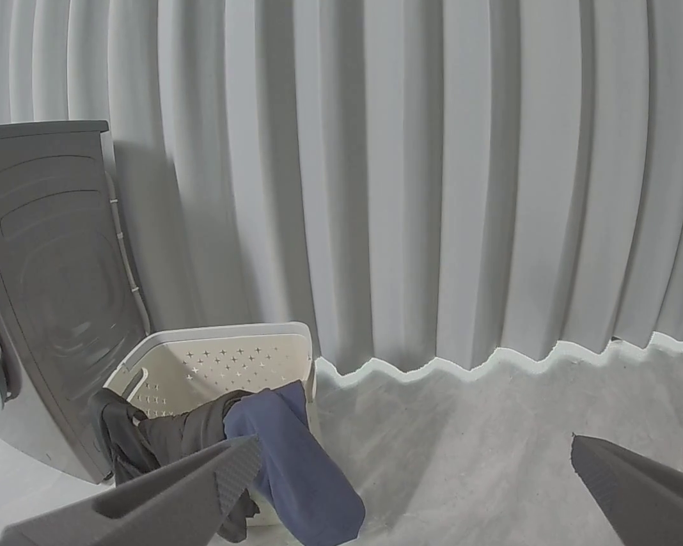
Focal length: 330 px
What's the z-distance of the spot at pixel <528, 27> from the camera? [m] 0.675 m from the camera.
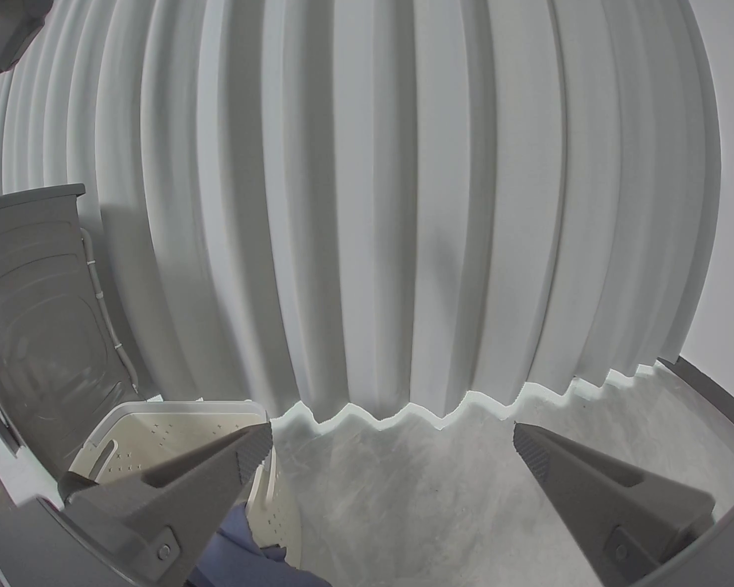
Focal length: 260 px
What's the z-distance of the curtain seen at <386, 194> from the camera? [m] 0.576 m from the camera.
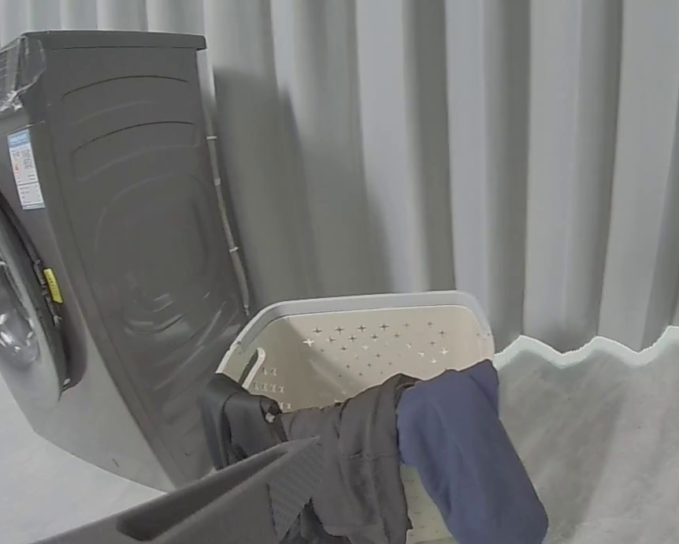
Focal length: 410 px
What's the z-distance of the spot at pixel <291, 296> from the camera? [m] 1.207 m from the camera.
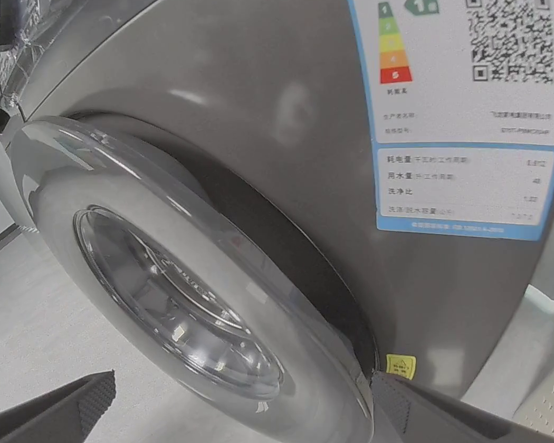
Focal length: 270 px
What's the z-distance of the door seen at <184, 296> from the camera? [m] 0.457 m from the camera.
